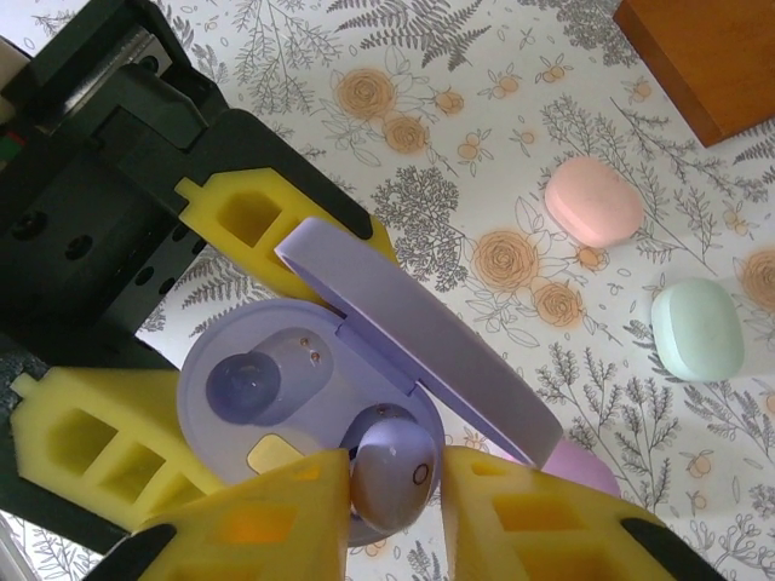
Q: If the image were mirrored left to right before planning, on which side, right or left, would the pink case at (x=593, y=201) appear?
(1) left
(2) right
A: 1
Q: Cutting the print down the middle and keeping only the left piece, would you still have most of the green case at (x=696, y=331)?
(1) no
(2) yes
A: 1
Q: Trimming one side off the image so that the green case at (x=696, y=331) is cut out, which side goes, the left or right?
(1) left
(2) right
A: 2
